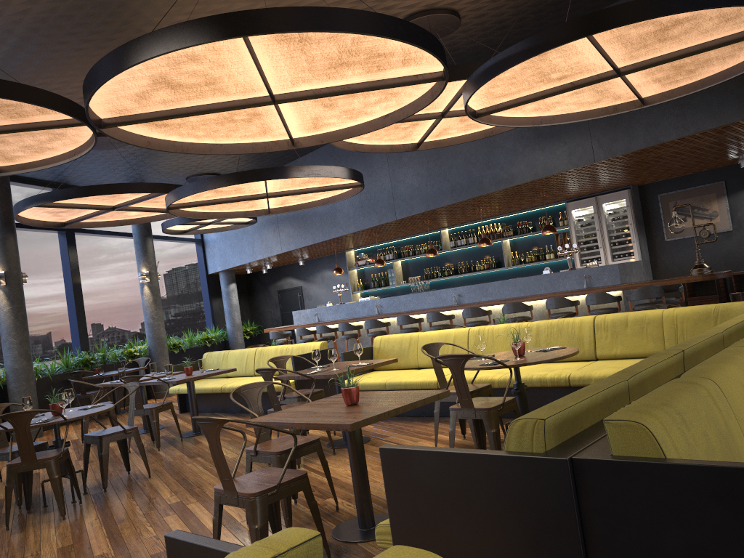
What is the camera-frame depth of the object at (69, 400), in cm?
605.1
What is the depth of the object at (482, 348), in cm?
531.6
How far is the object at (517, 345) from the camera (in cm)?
500.3
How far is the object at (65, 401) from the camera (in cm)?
563.8
